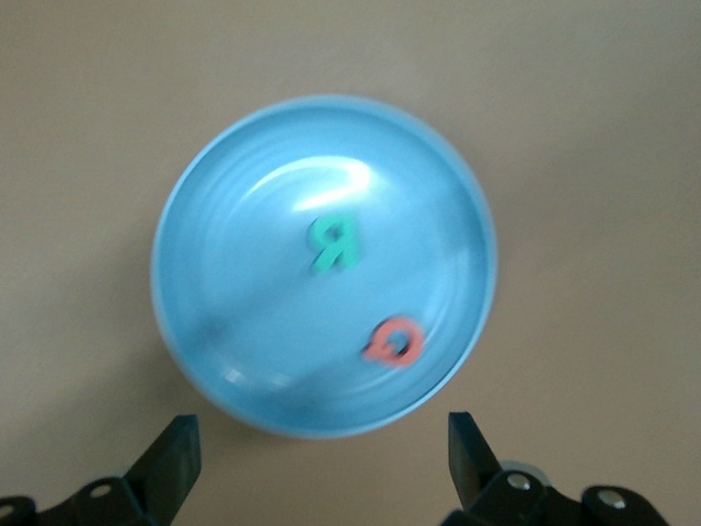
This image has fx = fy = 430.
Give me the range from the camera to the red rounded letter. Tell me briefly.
Approximately 10.8 inches.
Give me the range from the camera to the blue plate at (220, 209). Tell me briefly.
Approximately 9.6 inches.
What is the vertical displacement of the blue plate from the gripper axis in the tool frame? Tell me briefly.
3.2 inches up.
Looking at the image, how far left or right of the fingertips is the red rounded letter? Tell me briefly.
Should be 1.5 inches right.
